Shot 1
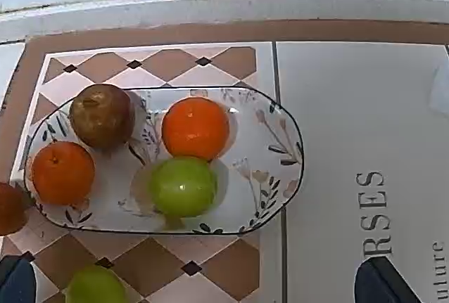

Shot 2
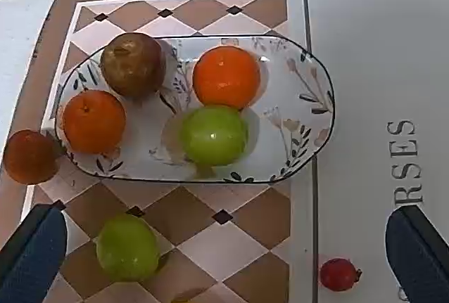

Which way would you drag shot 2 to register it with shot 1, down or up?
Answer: down
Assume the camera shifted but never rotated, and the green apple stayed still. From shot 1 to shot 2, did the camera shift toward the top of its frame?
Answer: no
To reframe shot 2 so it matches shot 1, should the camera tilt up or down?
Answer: up
